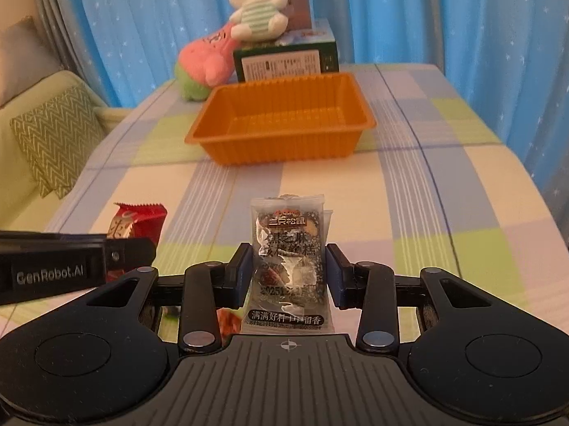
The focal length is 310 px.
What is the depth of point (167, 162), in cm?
52.4
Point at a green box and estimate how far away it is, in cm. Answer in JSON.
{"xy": [303, 52], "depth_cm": 55.6}
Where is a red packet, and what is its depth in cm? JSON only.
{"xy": [133, 220], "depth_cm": 18.0}
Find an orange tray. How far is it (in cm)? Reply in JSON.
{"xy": [305, 116], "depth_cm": 57.5}
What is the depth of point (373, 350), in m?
0.06
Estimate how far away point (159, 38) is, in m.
1.06
